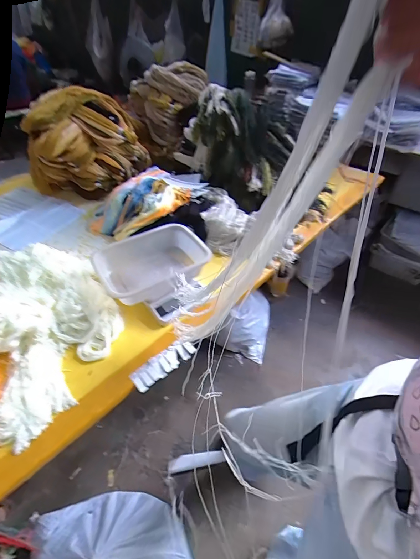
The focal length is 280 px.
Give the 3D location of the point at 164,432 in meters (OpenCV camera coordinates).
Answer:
(-0.187, 0.624, 1.155)

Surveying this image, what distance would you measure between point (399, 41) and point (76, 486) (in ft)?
4.537

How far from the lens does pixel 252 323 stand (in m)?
1.396

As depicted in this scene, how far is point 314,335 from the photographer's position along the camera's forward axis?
152.8 cm

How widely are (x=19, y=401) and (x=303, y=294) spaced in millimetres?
1524

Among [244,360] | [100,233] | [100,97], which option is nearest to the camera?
[100,233]

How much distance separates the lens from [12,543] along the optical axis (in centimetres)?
52.5

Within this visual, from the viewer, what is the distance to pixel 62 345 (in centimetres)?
66.0

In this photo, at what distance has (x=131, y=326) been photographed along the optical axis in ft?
2.317

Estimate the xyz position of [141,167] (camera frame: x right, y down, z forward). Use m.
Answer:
(-0.294, -0.478, 1.208)

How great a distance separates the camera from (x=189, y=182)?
107.8 cm

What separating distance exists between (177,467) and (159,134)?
146.1 cm

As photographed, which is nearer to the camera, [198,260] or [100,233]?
[198,260]

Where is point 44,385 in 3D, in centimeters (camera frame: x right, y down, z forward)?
(-34.4, 21.9, 58.8)

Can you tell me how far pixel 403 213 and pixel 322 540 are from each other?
2122 millimetres

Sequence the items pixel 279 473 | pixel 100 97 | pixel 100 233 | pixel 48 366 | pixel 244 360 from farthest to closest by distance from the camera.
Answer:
pixel 244 360, pixel 100 97, pixel 100 233, pixel 48 366, pixel 279 473

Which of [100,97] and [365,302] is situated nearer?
[100,97]

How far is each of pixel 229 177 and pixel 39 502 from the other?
1.350 m

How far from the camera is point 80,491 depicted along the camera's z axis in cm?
102.2

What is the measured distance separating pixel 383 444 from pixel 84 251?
2.991 ft

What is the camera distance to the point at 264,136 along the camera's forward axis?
1.121 meters

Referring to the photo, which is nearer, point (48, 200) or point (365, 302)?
point (48, 200)

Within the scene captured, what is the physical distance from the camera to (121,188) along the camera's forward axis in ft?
3.383
